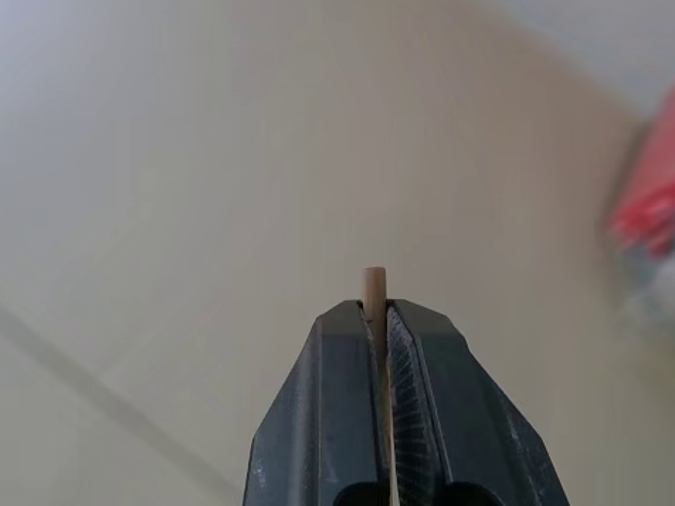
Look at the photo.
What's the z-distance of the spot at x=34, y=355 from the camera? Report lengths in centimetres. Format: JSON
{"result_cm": 21.1}
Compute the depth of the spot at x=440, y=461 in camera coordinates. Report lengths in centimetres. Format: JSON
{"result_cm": 6.2}
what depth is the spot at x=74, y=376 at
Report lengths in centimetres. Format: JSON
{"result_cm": 21.3}
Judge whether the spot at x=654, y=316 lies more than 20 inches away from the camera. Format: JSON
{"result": false}
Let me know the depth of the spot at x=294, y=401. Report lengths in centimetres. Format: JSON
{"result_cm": 7.0}
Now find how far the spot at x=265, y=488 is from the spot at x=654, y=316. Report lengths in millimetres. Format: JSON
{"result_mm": 293}
